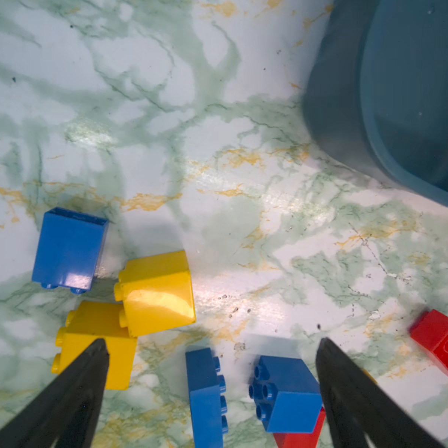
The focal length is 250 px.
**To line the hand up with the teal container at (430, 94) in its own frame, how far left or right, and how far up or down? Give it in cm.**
right 16.3 centimeters / up 7.5 centimeters

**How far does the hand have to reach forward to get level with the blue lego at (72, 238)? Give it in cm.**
~6.0 centimeters

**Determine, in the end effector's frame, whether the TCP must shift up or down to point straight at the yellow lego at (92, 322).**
down

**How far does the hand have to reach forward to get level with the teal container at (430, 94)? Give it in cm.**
~13.5 centimeters

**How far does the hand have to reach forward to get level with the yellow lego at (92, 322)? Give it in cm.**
~4.4 centimeters

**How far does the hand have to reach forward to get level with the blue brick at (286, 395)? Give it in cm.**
~3.9 centimeters

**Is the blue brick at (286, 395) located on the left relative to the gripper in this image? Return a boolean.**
false

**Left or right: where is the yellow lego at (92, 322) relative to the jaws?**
left

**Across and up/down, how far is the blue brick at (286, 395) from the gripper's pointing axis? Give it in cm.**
right 5.4 centimeters / down 9.9 centimeters

